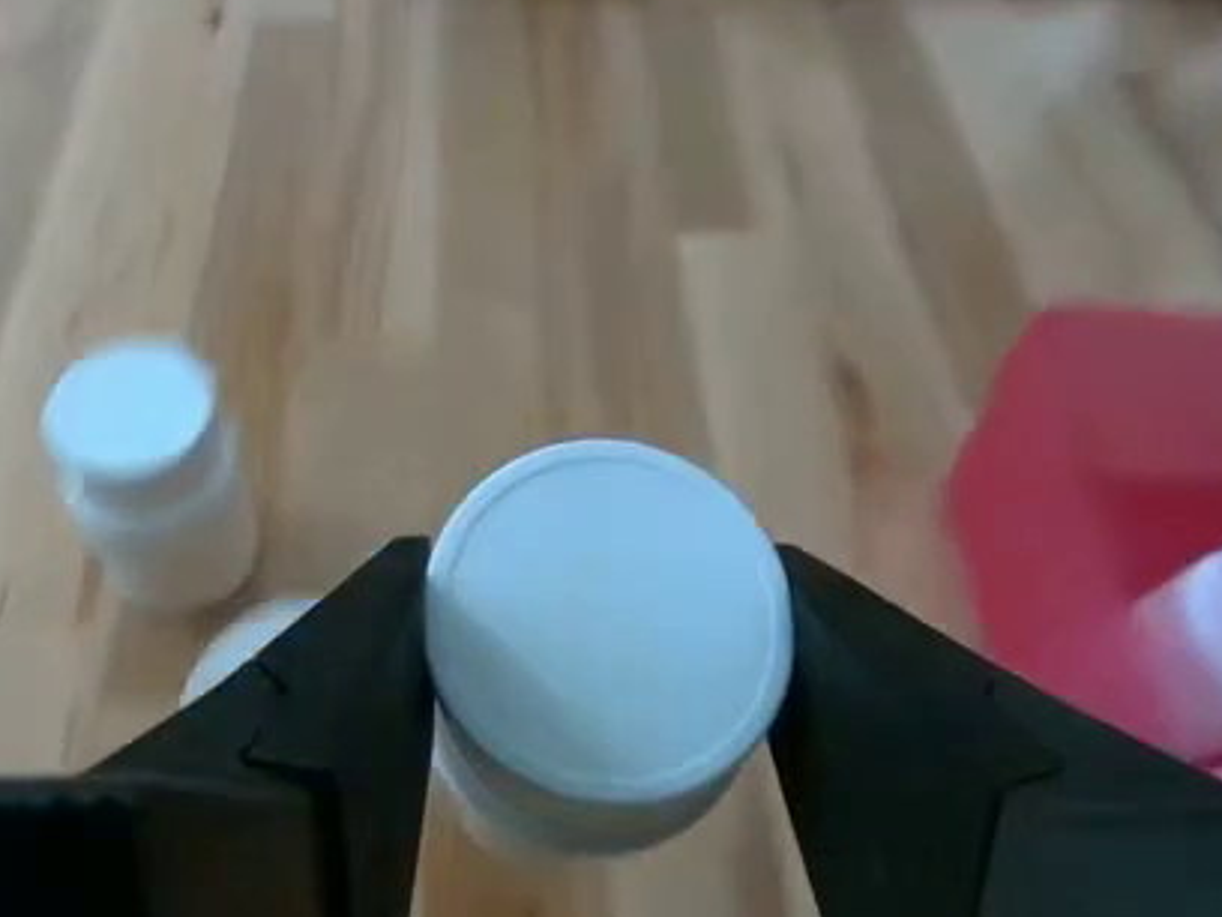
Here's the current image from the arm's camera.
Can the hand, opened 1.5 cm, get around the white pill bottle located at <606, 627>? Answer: No.
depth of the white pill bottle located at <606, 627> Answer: 9.0 cm.
